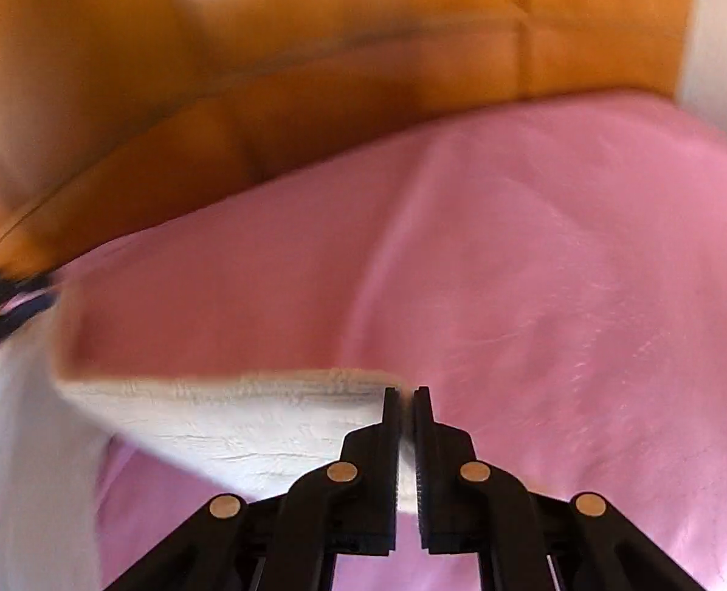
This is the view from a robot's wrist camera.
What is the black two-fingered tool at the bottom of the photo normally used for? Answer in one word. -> Gripping
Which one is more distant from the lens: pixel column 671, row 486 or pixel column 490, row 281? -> pixel column 490, row 281
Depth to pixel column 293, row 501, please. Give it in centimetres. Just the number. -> 6.2
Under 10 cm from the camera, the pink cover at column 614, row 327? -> Nope
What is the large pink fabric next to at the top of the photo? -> The pink fabric is next to a shiny orange-brown surface that looks like wood or leather.
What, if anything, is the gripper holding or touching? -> The gripper is holding the edge of a white cloth between its fingertips.
